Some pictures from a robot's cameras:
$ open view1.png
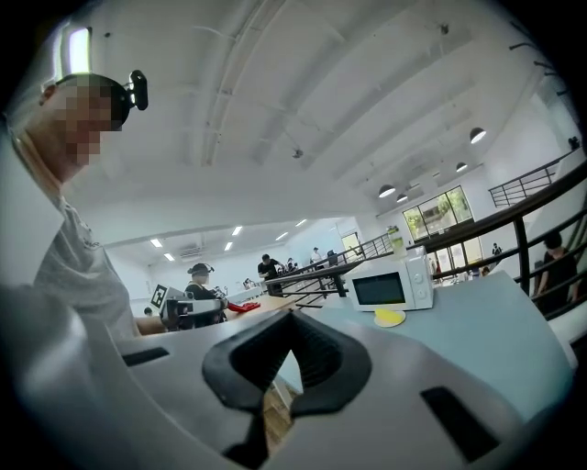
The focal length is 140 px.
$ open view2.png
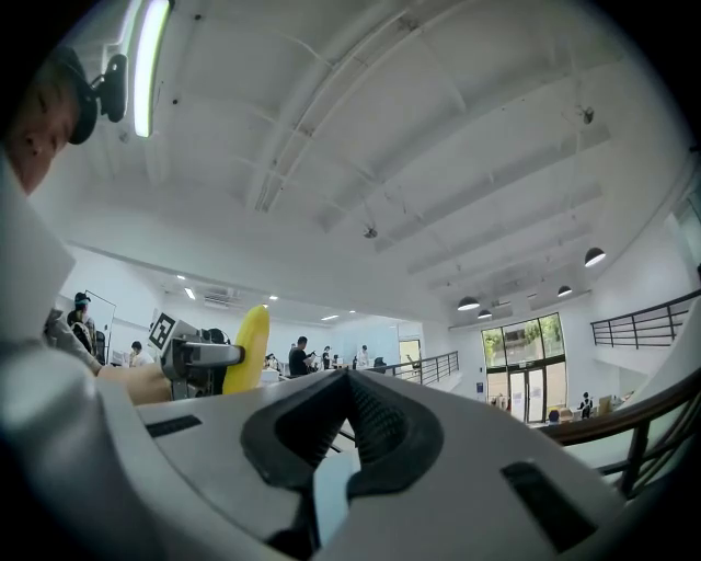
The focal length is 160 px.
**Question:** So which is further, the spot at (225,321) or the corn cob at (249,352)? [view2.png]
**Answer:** Of the spot at (225,321) and the corn cob at (249,352), the one farther from the camera is the spot at (225,321).

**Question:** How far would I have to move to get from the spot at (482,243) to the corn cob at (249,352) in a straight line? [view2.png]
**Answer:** The vector from the spot at (482,243) to the corn cob at (249,352) has a length of 15.0 ft.

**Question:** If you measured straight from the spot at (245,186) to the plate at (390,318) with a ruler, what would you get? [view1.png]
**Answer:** Going straight from the spot at (245,186) to the plate at (390,318) covers 9.9 ft.

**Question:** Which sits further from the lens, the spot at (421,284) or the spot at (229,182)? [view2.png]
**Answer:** Between the spot at (229,182) and the spot at (421,284), the more distant from the lens is the spot at (421,284).

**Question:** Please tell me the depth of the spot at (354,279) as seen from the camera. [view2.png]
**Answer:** The picture puts the spot at (354,279) at a depth of 11.0 ft.

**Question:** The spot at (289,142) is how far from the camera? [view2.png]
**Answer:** The camera is separated from the spot at (289,142) by 4.5 ft.

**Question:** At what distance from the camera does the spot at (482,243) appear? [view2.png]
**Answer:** By my estimate, the spot at (482,243) is 10.6 ft from the camera.

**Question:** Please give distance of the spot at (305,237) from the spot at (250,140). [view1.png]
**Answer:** distance from the spot at (305,237) to the spot at (250,140) is roughly 15.9 ft

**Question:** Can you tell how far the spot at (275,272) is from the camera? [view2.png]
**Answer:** The camera sees the spot at (275,272) at a depth of 7.7 ft.

